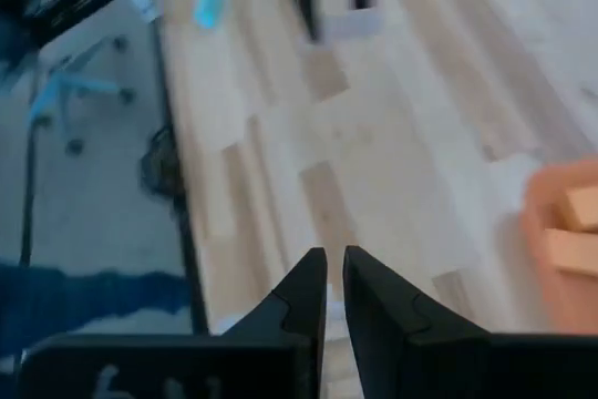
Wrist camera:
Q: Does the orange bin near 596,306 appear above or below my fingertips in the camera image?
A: below
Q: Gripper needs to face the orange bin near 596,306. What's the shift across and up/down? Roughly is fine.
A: 217 millimeters right, 115 millimeters down
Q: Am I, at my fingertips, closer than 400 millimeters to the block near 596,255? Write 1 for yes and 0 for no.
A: 1
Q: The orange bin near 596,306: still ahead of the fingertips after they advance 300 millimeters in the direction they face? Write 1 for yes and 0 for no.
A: 0
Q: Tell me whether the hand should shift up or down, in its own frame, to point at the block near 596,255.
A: down
